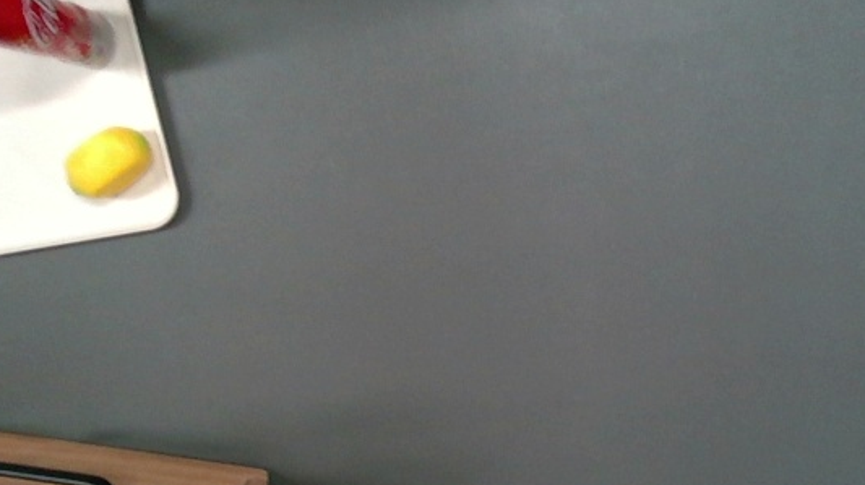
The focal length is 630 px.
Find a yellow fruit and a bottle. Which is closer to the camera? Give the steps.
Yellow fruit: pixel (107, 161), depth ≈ 55.8 cm
Bottle: pixel (25, 13), depth ≈ 46.4 cm
Depths: 46.4 < 55.8
Closer to the camera: bottle
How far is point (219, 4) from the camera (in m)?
0.570
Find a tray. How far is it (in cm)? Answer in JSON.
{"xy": [15, 109], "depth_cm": 58.4}
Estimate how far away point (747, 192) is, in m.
0.617
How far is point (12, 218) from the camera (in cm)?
60.5
